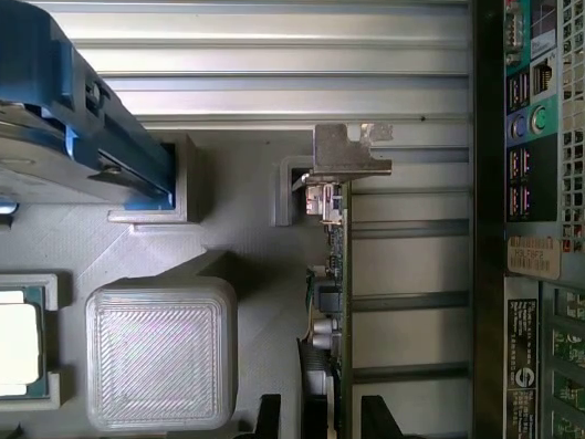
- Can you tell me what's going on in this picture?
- A gripper is at a circuit card with a metal bracket, above a gray fixture holding other parts, with the back of a computer on the right.
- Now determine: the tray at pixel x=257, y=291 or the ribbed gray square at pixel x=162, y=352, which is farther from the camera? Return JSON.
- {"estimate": "tray"}
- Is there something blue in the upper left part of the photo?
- Yes, there is.
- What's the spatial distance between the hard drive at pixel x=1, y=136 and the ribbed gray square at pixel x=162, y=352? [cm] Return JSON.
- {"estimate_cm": 5.3}
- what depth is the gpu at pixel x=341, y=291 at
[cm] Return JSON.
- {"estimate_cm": 15.4}
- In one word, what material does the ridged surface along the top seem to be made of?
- Metal
